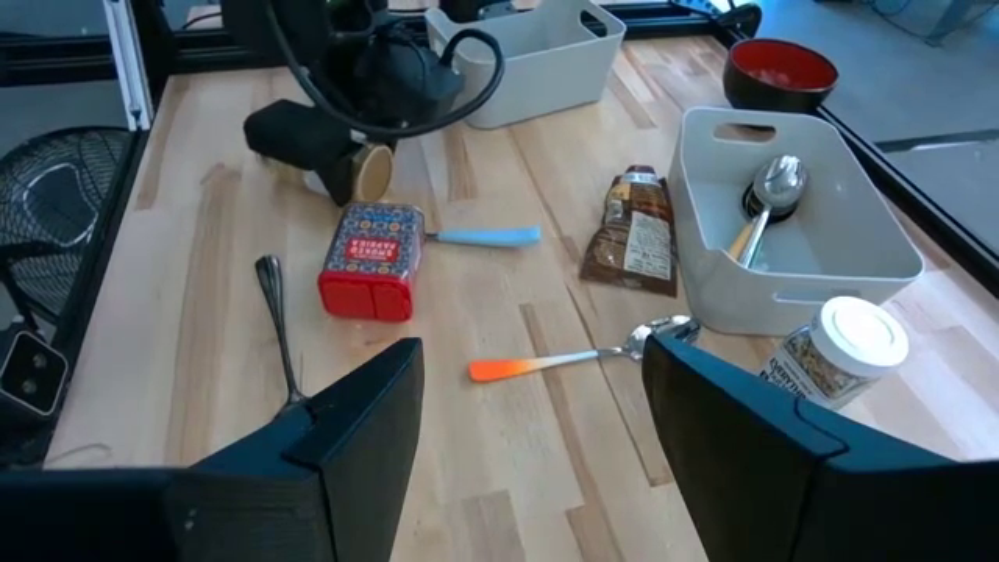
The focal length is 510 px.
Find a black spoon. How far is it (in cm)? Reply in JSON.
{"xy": [269, 266], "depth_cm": 41.2}
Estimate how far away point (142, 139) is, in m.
0.513
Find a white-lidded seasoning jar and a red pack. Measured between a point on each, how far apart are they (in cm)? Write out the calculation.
White-lidded seasoning jar: at (840, 352), depth ≈ 26.4 cm
Red pack: at (372, 258), depth ≈ 36.8 cm
Difference across the image ≈ 27.6 cm
Depth difference = 36.8 - 26.4 = 10.4 cm
Straight-line distance = √(difference across the image² + depth difference²) = √(27.6² + 10.4²) = 29.5 cm
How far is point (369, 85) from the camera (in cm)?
37.2
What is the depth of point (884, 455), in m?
0.061
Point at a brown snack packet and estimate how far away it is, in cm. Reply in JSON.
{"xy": [629, 259], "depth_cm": 43.4}
